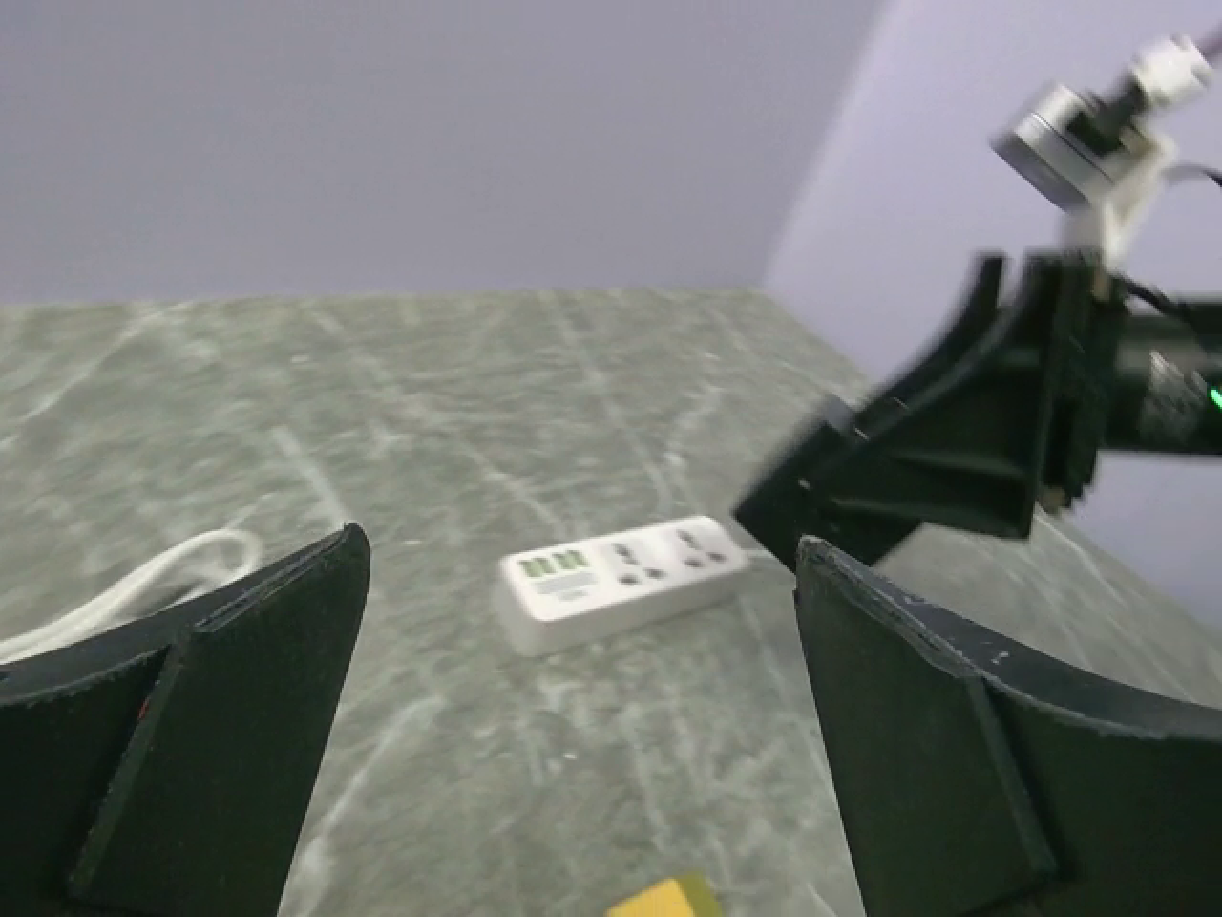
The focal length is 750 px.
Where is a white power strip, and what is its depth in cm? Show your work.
Position in the image: (562, 597)
Endpoints: (609, 536), (632, 627)
Size in the image = √((632 - 609)² + (627 - 536)²) = 94 px
Actual size ≈ 5.5 cm
Distance = focal length · actual size / size in the image = 750 · 5.5 / 94 = 43.9 cm
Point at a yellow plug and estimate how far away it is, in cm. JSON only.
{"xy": [684, 889], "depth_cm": 30.2}
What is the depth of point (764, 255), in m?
0.955
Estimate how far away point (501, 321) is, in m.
0.686
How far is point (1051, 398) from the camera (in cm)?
25.4
